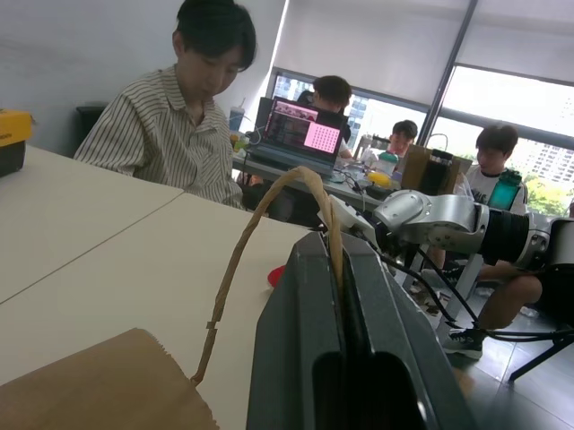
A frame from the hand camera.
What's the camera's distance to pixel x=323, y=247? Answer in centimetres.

7.5cm

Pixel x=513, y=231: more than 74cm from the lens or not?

no

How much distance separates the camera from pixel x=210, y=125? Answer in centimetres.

101.5cm

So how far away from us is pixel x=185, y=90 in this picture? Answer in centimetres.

93.1cm

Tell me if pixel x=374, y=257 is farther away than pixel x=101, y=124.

no

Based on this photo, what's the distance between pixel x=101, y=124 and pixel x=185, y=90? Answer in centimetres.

22.6cm

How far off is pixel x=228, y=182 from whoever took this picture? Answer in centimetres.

109.5cm

